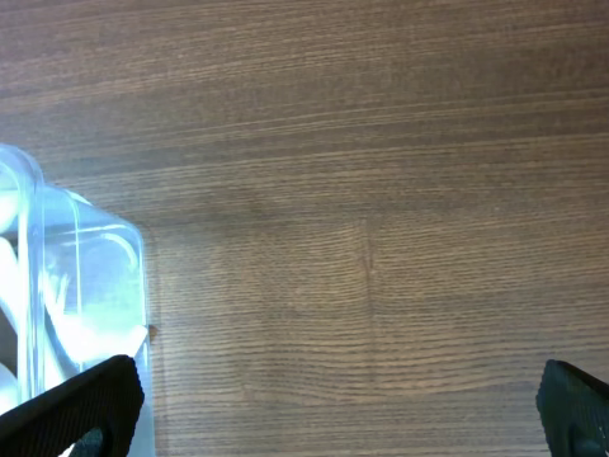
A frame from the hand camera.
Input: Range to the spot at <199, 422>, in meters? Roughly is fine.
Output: 0.24
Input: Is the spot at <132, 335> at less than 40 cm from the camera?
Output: yes
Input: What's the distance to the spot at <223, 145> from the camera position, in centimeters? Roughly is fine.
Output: 27
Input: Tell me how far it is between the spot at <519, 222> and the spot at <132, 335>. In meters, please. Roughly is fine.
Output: 0.24
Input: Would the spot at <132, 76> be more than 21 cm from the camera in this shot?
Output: yes
